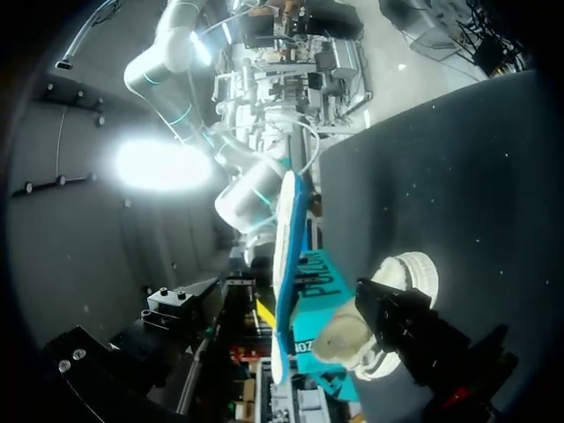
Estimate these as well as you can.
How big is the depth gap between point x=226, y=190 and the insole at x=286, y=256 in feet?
0.9 ft
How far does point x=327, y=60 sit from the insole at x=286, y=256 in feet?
6.4 ft
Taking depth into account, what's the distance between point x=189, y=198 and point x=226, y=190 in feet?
13.9 ft
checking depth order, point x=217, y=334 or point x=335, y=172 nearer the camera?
point x=335, y=172
